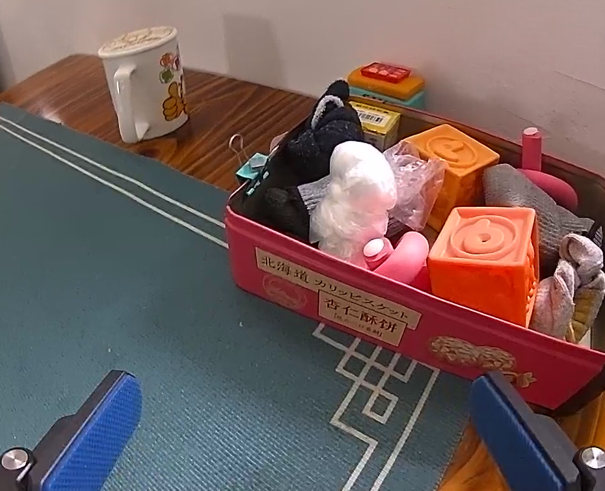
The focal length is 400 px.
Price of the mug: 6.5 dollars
Question: closer to camera: the white fluffy toy at (x=358, y=199) or the mug at (x=147, y=92)?
Answer: The white fluffy toy

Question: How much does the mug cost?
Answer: The mug costs 6.5 dollars.

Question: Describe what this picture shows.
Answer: A gripper with two blue-padded fingers faces a wooden table with a green mat, a white mug and a pink box filled with orange blocks, fabric items and other small things.

Question: Need depth of the orange block at (x=485, y=258) from the camera.
Answer: 17.9 cm

Question: How far are the crumpled plastic bag at (x=414, y=183) and the dark plush at (x=322, y=138) from each other?
Answer: 6.5 cm

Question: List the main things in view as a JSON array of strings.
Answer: ["mug", "pink box", "orange blocks", "white bundle", "clear crumpled plastic", "black fabric item", "grey cloth", "binder clip", "green mat", "wooden table", "gripper fingers"]

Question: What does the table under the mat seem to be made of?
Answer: Brown, grained wood

Question: Please tell me the depth of the red tin at (x=404, y=320) as seen from the camera.
Answer: 18.9 cm

